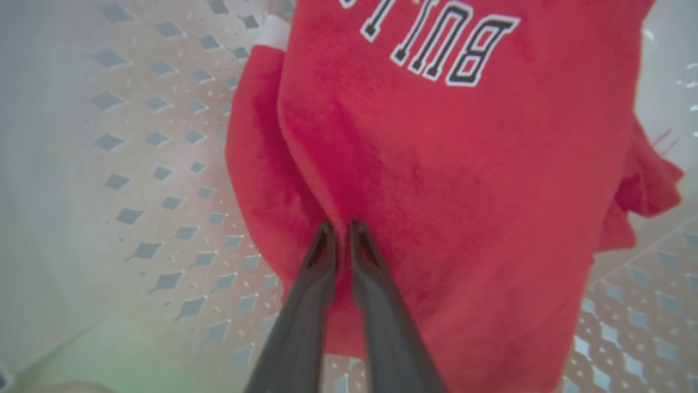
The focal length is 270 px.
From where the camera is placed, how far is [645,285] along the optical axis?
11.6 centimetres
